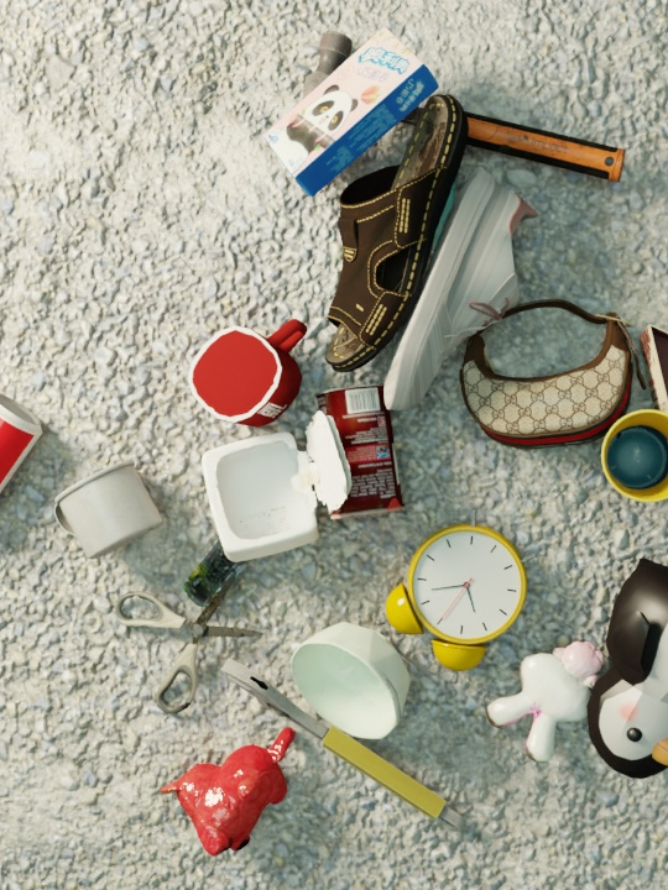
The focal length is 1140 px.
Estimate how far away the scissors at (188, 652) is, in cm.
110.8
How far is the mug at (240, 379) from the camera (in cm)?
107.3
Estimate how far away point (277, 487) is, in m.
0.99
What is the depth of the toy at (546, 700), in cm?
105.9
